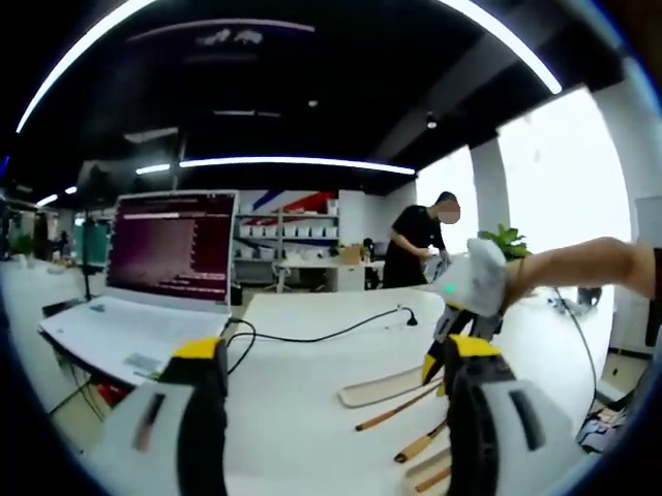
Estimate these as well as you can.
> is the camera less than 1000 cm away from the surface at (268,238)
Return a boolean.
True
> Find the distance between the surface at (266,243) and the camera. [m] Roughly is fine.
In this image, the depth of the surface at (266,243) is roughly 5.01 m.
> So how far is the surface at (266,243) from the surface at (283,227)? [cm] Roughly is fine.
The actual distance between the surface at (266,243) and the surface at (283,227) is close to 57 cm.
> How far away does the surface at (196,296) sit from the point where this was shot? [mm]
Measured from the camera, the surface at (196,296) is 332 mm away.
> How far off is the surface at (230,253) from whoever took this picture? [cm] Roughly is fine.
Measured from the camera, the surface at (230,253) is 37 cm away.
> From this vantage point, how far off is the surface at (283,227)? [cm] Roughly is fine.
The surface at (283,227) appears at a camera distance of 511 cm.
